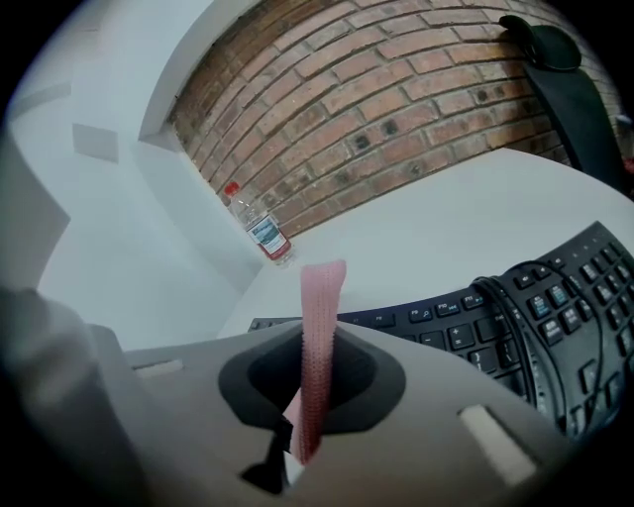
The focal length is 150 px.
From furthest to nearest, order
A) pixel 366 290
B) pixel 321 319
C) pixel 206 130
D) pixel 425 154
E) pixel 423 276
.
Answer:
pixel 206 130 → pixel 425 154 → pixel 366 290 → pixel 423 276 → pixel 321 319

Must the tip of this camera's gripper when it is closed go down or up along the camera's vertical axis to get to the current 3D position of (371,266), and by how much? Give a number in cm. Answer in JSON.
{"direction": "up", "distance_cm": 2.9}

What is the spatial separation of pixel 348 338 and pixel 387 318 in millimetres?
54

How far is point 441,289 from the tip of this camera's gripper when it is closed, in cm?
13.3

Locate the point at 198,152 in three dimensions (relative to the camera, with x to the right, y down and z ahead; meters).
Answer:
(-0.439, -0.366, 0.411)

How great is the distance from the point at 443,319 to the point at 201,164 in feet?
2.42

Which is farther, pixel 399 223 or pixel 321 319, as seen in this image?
pixel 399 223

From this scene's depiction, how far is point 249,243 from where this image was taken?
587 mm

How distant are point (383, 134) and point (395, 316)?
393mm

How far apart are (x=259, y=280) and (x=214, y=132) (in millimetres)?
511

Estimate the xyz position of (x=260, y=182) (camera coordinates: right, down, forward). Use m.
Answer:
(-0.183, -0.218, 0.442)

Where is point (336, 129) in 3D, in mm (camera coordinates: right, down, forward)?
(48, -300, 310)

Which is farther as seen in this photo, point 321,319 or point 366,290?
point 366,290

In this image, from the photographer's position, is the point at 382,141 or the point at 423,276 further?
the point at 382,141

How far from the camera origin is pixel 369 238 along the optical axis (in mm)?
262

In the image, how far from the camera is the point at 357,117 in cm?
28.2

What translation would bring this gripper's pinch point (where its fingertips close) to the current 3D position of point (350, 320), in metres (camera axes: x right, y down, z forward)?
(0.037, 0.011, 0.021)

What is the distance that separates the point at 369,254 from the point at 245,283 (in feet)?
1.59

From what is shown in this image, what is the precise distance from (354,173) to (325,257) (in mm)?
243

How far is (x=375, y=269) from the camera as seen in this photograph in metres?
0.20

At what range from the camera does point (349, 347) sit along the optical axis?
0.230 ft

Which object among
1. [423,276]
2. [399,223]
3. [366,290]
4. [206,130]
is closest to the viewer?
[423,276]

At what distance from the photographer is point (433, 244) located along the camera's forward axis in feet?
0.55

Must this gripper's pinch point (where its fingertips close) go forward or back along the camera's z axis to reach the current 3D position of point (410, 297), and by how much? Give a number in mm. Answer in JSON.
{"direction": "forward", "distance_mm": 32}

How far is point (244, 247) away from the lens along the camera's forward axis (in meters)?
0.57

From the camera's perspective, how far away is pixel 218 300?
1.442 ft

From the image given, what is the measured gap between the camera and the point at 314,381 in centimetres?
7.9
